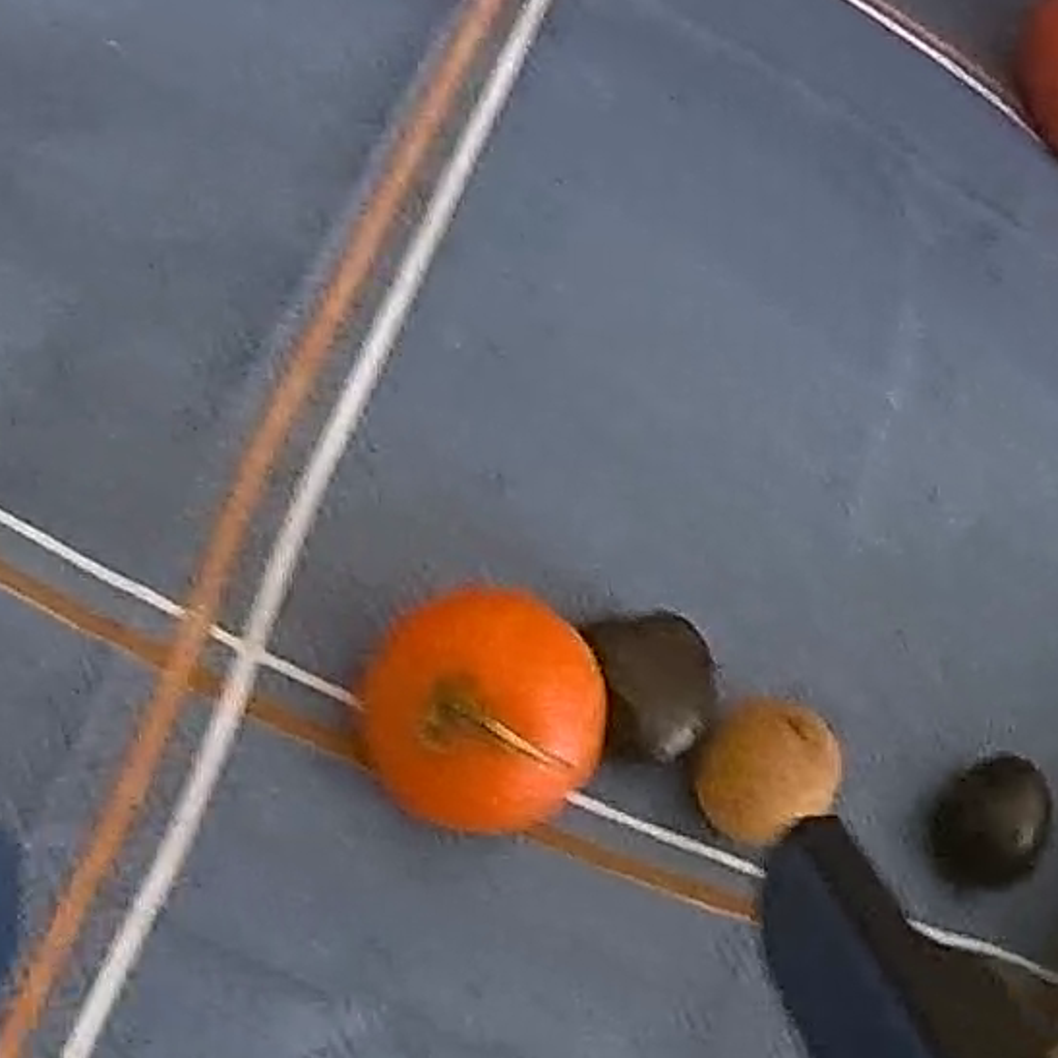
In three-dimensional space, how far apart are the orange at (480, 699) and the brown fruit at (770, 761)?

Best guess: 5.7 cm.

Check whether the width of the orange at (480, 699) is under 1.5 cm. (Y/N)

N

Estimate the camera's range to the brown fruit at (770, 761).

Roughly 18.7 cm from the viewpoint.

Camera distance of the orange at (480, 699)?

16.5 cm or so.

